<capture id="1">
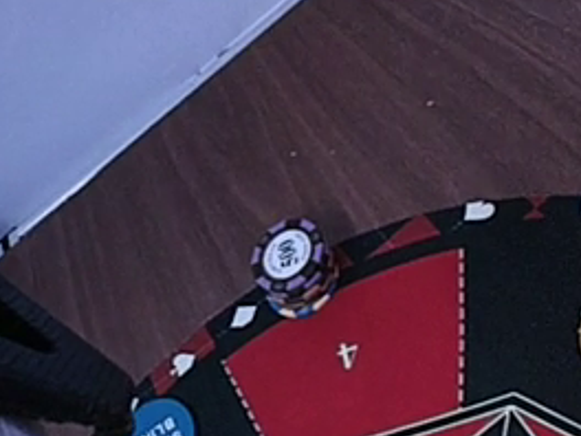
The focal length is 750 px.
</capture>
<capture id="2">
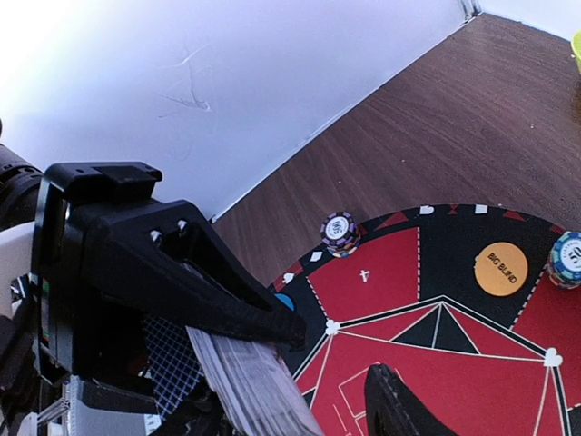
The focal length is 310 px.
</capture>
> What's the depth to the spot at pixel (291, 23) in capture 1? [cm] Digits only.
49.9
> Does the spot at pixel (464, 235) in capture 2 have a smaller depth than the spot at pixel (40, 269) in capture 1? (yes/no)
Yes
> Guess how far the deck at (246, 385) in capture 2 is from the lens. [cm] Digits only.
7.6
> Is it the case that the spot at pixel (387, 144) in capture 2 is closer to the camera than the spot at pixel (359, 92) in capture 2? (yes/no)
Yes
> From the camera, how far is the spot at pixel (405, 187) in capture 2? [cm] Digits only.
32.9
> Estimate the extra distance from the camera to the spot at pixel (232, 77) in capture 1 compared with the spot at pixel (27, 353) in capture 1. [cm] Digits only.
39.3
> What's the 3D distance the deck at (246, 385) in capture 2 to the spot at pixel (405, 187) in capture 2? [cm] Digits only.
29.8
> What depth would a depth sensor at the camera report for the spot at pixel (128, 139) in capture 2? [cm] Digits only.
44.8
